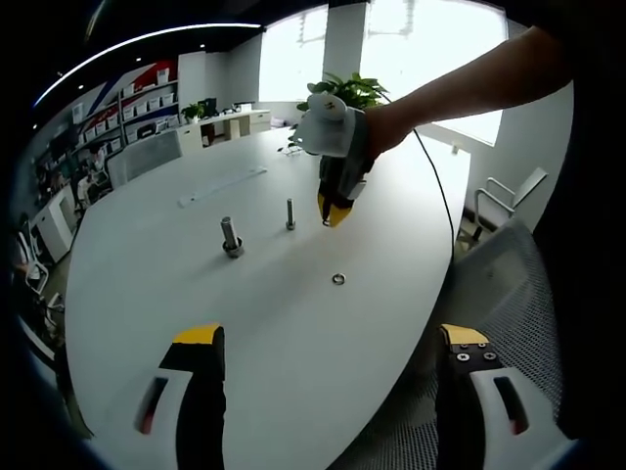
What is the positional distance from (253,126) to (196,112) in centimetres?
93.7

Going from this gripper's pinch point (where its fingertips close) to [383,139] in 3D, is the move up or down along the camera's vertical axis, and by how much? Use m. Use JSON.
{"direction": "up", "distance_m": 0.185}

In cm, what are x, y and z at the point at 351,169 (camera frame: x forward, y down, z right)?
(25.7, -9.0, 3.5)

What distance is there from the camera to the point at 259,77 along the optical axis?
3.049 metres

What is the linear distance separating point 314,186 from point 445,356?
20.14 inches

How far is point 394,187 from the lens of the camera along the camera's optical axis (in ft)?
1.891

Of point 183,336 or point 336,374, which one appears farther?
point 336,374

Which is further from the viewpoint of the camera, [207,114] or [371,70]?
[207,114]

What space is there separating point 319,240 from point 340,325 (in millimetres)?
167

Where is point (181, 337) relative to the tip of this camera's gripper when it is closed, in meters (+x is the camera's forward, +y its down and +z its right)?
(-0.036, -0.008, -0.077)

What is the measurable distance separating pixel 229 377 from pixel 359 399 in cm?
14.4

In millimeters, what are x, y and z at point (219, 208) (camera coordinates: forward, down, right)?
(438, -74, -245)

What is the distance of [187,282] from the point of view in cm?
27.0

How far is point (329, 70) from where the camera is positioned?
2.338 meters

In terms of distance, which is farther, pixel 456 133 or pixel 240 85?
pixel 240 85

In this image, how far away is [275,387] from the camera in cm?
17.6

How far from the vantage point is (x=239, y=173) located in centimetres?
60.3

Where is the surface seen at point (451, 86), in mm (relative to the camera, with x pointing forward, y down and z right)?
(166, -188, 156)

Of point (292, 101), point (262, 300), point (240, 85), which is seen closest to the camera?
point (262, 300)

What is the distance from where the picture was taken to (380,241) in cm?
37.6

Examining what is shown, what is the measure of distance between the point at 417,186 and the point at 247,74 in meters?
4.555

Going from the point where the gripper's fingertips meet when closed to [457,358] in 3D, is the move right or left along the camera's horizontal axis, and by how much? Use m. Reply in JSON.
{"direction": "right", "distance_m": 0.056}

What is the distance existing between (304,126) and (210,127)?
2.968 meters

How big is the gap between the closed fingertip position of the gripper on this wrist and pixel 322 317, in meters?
0.142

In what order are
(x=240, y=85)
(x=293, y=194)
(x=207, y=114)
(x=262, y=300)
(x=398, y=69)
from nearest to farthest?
(x=262, y=300), (x=293, y=194), (x=398, y=69), (x=207, y=114), (x=240, y=85)

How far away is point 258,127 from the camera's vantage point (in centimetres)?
271.2

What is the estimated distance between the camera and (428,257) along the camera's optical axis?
35.0 cm
